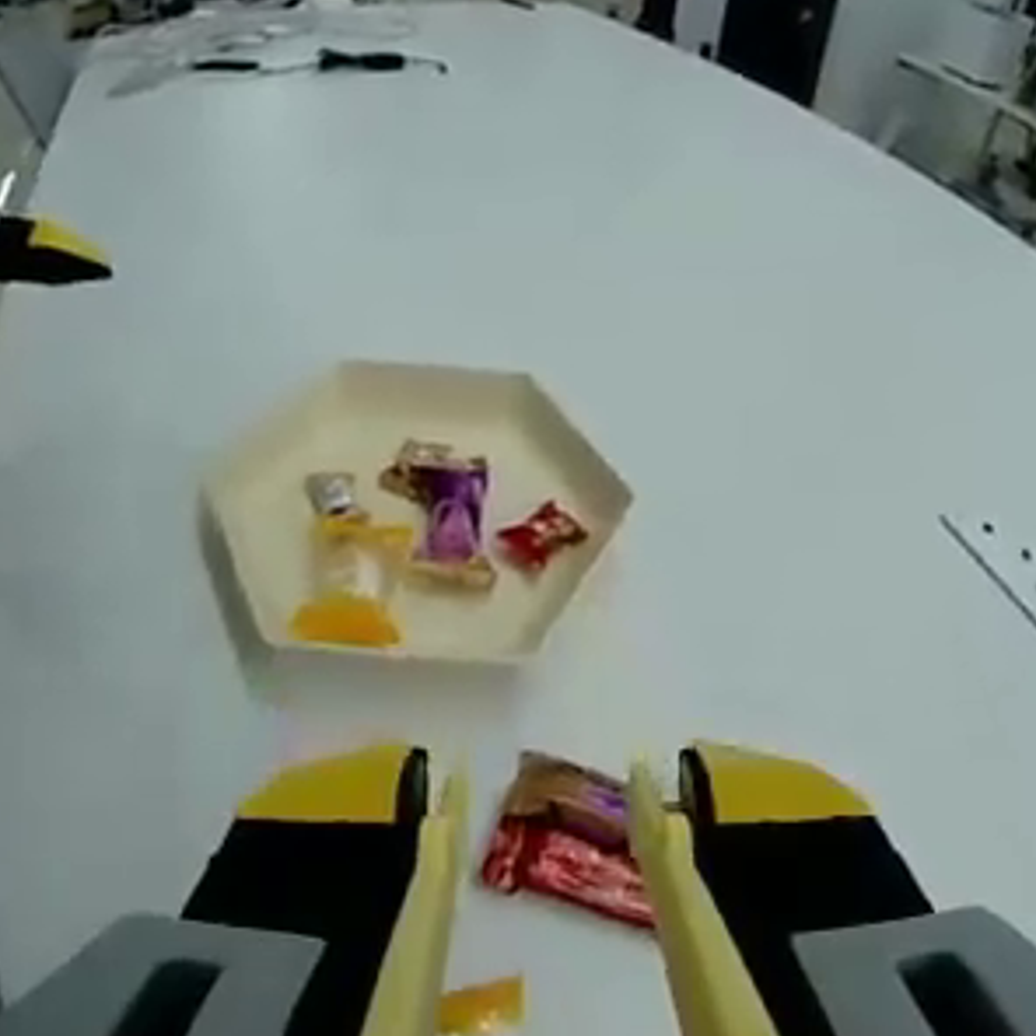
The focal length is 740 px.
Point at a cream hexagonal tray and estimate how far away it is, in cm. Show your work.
Location: (351, 418)
Edges: (210, 501), (616, 523)
Size in the image = sqrt((616 - 210)**2 + (523 - 501)**2) = 407 px
Actual size ~ 21.3 cm
Distance = focal length * actual size / size in the image = 740 * 21.3 / 407 = 38.7 cm
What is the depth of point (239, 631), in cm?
32.2
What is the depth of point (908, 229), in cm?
81.9
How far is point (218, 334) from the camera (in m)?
0.49
